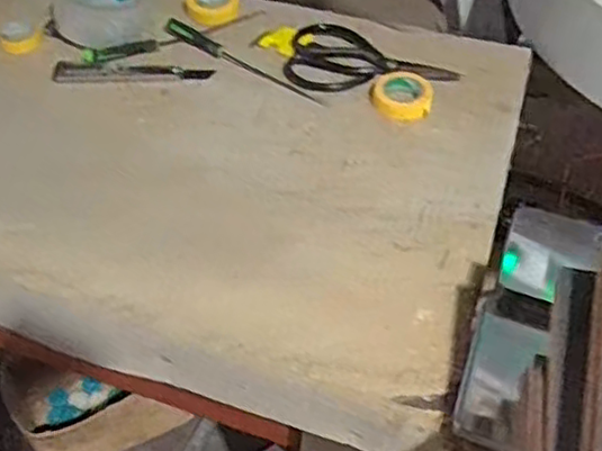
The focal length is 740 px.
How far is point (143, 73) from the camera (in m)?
0.84
